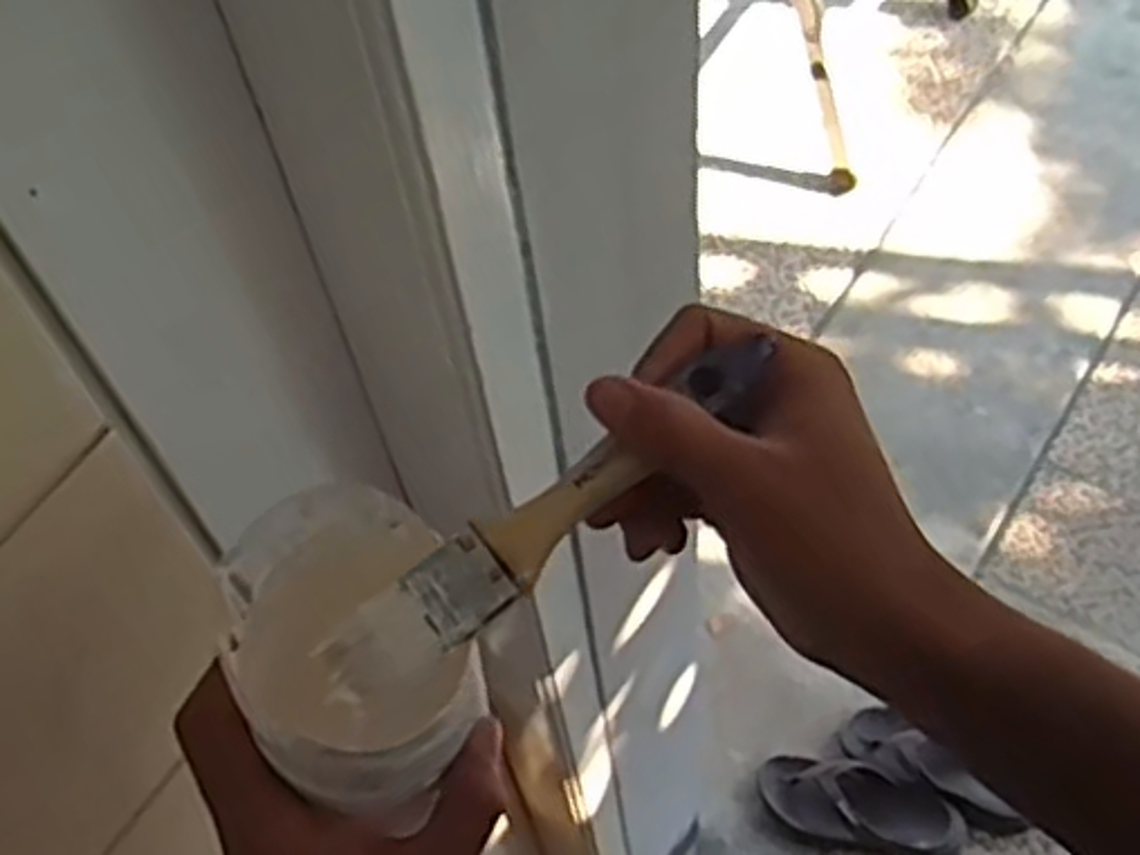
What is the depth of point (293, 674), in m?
0.399
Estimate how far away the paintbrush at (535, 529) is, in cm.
40.3
